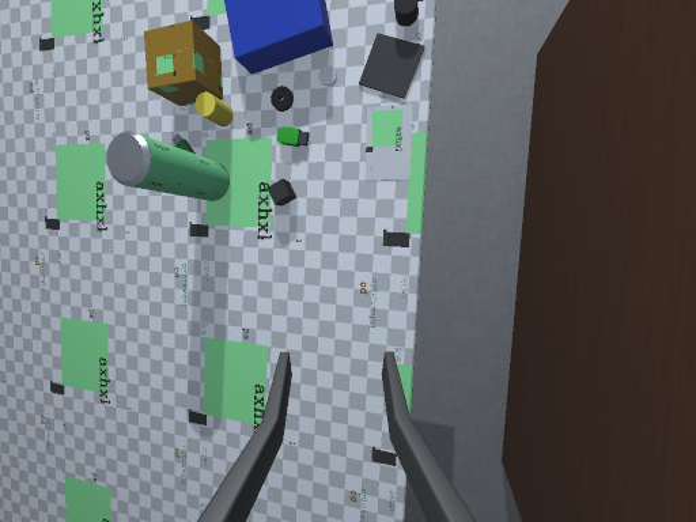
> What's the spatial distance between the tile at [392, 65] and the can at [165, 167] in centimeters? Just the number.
27.5
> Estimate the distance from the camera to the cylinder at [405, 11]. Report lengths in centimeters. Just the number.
34.1
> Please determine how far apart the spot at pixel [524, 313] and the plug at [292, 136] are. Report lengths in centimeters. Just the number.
101.1
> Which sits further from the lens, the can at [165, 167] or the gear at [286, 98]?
gear
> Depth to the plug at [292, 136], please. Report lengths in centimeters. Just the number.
39.2
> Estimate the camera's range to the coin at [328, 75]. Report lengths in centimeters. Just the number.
38.5
